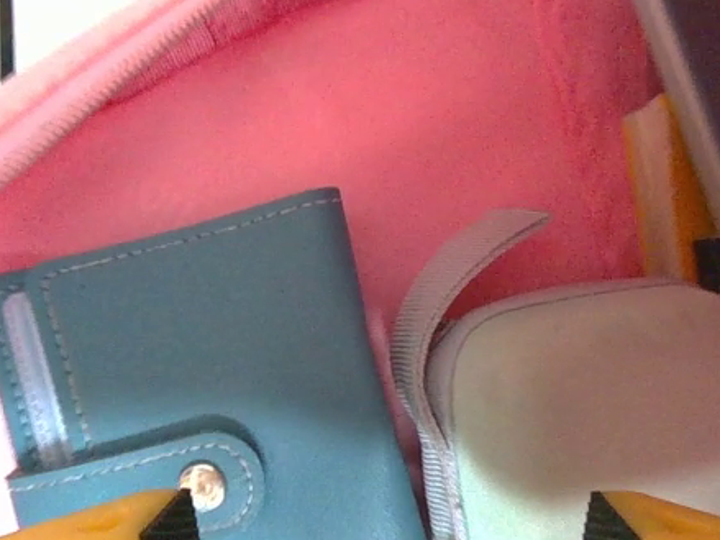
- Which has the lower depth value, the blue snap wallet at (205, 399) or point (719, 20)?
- The blue snap wallet at (205, 399).
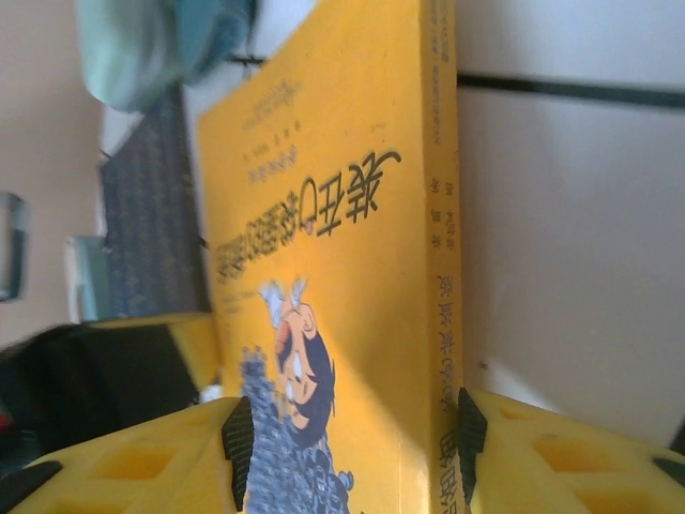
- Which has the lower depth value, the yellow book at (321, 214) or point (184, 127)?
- The yellow book at (321, 214).
